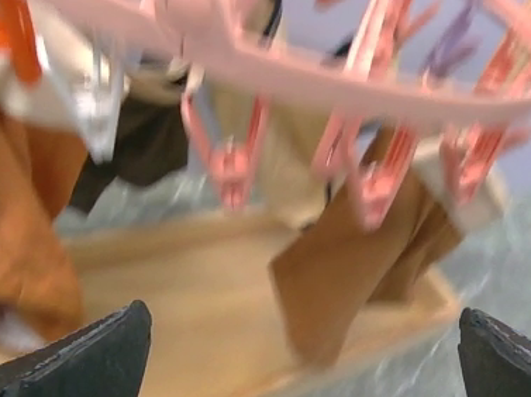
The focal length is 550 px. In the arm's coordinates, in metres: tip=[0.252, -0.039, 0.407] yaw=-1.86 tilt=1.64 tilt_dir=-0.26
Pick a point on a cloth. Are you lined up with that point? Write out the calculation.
Cloth: pixel (340, 268)
Going straight down, the gripper lands: below the image
Gap right in the image ≈ 0.073 m
Gap up in the image ≈ 0.182 m
Image right, in the arm's axes = (cos(yaw), sin(yaw)) = (cos(-1.86), sin(-1.86)) = (-0.285, -0.958)
Image up, in the arm's axes = (-sin(yaw), cos(yaw)) = (0.958, -0.285)
Move = gap right × image right + gap up × image up = 0.073 × (-0.285, -0.958) + 0.182 × (0.958, -0.285) = (0.154, -0.122) m
Goal = tip + move = (0.252, -0.039) + (0.154, -0.122) = (0.406, -0.161) m
Length of the move = √(0.154² + (-0.122)²) = 0.196 m
Lined up (within 0.02 m)? 0.196 ≥ 0.02, so no
